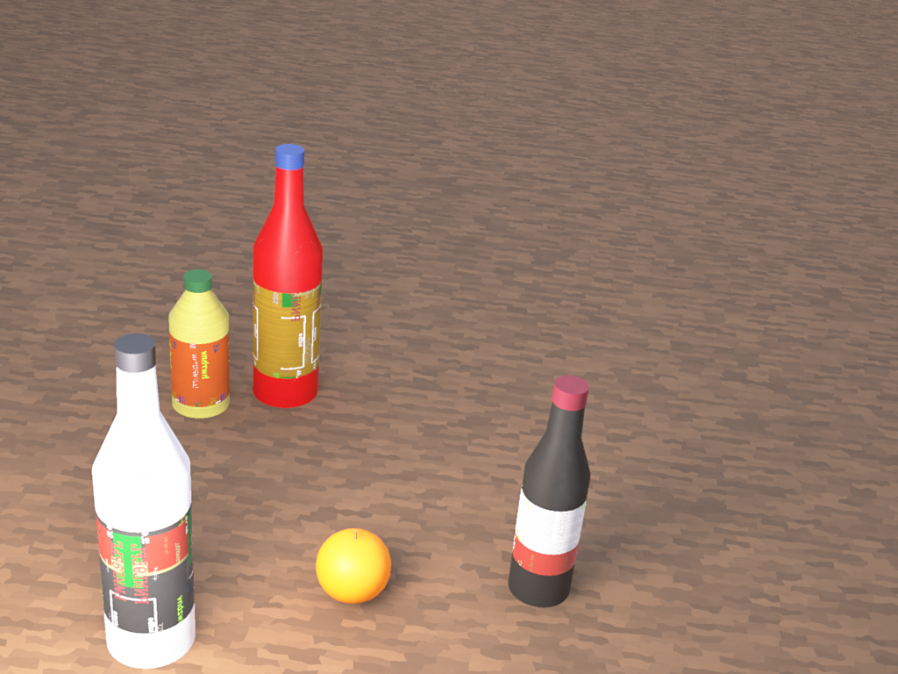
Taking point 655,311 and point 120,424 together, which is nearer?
point 120,424

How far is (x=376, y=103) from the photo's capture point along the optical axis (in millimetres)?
2267

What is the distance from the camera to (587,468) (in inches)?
42.23

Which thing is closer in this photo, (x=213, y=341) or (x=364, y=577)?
(x=364, y=577)

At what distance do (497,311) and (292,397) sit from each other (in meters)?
0.359

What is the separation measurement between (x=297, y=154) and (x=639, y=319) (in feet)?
1.931

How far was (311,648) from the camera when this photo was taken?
1.057 m

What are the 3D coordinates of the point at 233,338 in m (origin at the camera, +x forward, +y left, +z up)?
(1.494, 0.269, -0.002)

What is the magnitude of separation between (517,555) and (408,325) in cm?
50.9

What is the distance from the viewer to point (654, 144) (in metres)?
2.204

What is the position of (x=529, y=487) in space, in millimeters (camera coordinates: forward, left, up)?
(1073, -72, -135)

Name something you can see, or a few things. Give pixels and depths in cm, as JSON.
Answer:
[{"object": "bottle", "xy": [199, 349], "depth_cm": 129.6}]

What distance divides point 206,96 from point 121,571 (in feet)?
4.634

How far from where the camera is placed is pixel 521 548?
110.7 cm

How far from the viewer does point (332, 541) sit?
1093 mm

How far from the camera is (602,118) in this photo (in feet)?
7.555

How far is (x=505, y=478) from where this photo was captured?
129.4 cm

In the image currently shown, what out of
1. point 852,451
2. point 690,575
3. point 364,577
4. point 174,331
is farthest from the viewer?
point 852,451
